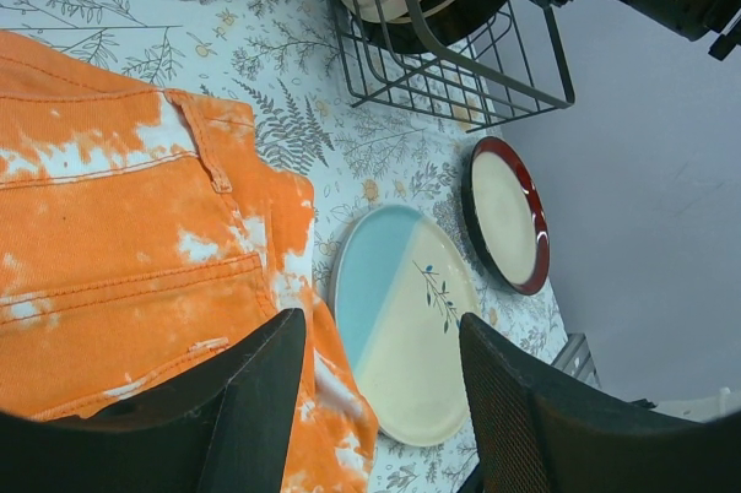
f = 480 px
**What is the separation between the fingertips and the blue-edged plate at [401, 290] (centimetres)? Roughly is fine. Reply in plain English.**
Measured at the fingertips, my distance to the blue-edged plate is 27 cm.

